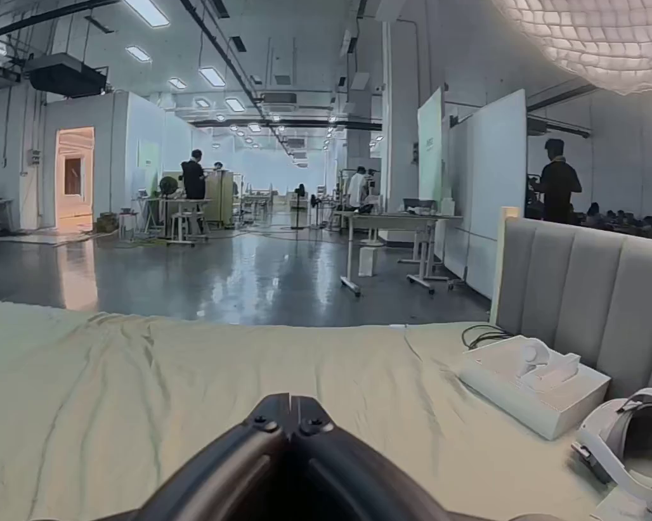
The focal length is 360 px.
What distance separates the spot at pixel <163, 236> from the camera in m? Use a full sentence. The spot at pixel <163, 236> sits 5.89 m from the camera.
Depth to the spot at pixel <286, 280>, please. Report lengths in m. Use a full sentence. The camera is separated from the spot at pixel <286, 280> by 3.75 m.
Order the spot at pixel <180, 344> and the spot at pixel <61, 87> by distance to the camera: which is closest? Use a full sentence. Between the spot at pixel <180, 344> and the spot at pixel <61, 87>, the one more in the foreground is the spot at pixel <180, 344>.
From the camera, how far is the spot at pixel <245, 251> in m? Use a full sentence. From where the picture was taken, the spot at pixel <245, 251> is about 5.18 m away.
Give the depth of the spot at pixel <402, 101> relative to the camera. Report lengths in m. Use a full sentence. The spot at pixel <402, 101> appears at a camera distance of 5.76 m.
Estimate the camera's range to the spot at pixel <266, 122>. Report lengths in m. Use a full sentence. Relative to the camera, the spot at pixel <266, 122> sits at a depth of 6.84 m.
